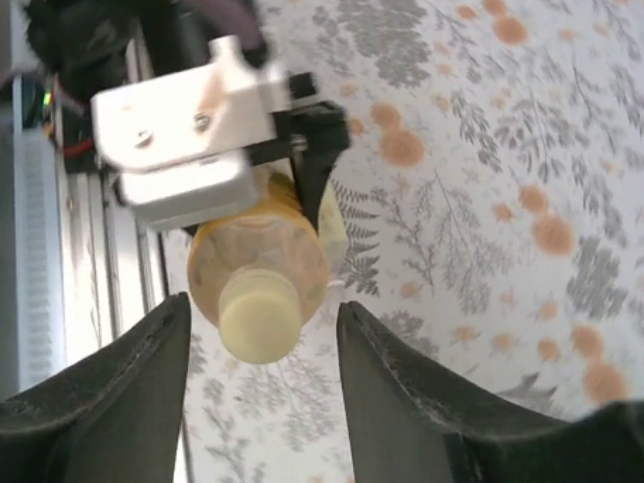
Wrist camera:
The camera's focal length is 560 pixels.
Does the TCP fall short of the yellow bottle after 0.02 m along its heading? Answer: Yes.
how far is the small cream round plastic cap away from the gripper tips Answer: 0.04 m.
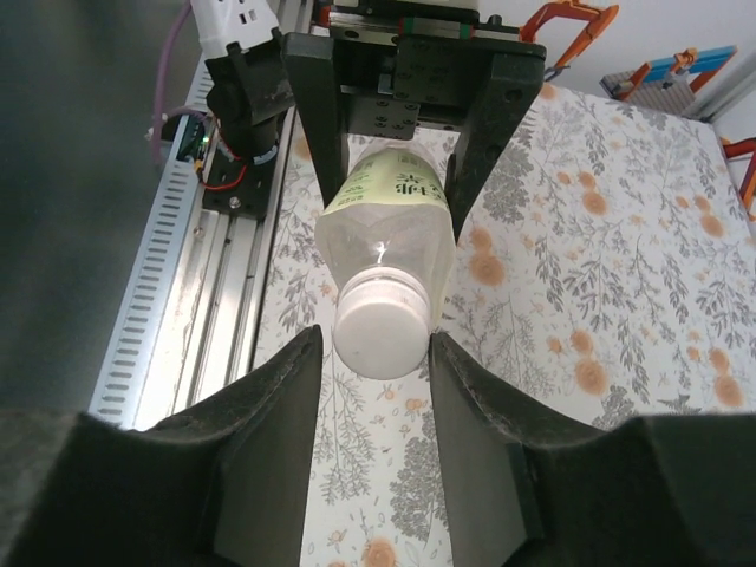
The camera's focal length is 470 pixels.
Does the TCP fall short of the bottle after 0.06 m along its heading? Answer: No.
